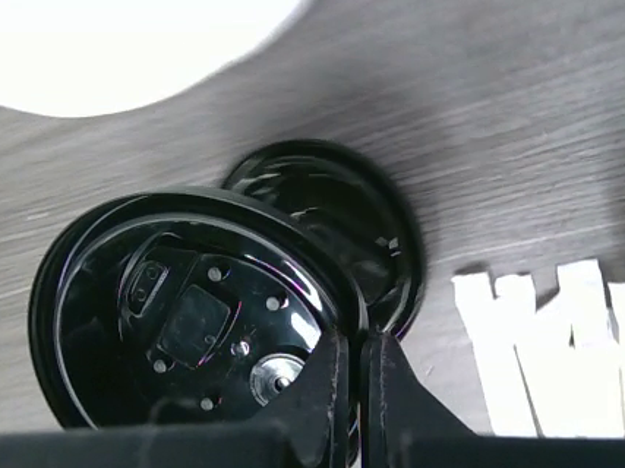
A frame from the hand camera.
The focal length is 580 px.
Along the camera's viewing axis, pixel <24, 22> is 0.252 m out.
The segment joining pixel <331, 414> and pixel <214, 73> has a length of 0.180 m.
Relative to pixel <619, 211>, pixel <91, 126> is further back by 0.075 m.
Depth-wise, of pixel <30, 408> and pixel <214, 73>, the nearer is pixel <214, 73>.
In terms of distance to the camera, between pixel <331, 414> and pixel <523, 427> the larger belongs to pixel <523, 427>.
